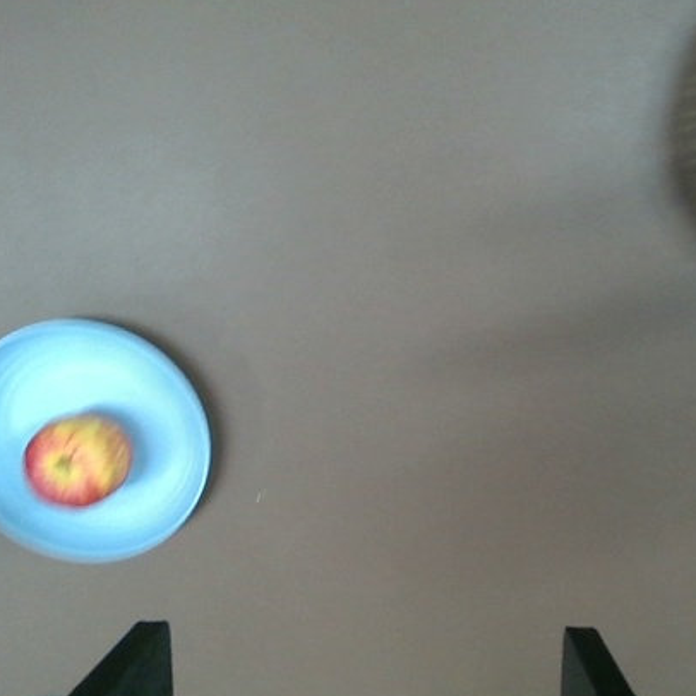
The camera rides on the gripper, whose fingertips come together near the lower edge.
* **side offset from the jaws to the apple:** left 9.3 inches
* **the apple distance along gripper axis:** 12.9 inches
